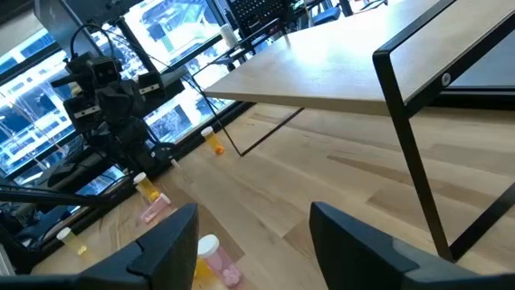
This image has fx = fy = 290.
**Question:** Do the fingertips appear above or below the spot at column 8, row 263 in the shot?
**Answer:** The fingertips appear above the spot at column 8, row 263 in the shot.

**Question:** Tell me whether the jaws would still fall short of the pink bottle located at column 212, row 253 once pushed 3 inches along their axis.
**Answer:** yes

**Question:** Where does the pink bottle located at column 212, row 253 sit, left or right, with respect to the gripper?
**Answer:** Left, as far as I can tell.

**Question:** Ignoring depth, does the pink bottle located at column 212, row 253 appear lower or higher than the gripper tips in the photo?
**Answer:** The pink bottle located at column 212, row 253 is lower in the photo.

